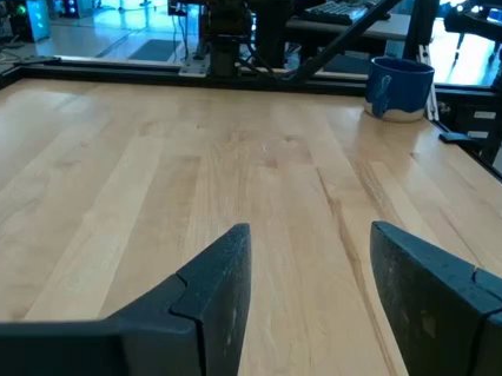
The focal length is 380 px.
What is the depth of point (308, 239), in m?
0.338
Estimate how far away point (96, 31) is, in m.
3.933
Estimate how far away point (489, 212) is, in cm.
40.1
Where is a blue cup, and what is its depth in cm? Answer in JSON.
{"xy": [400, 83], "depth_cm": 59.8}
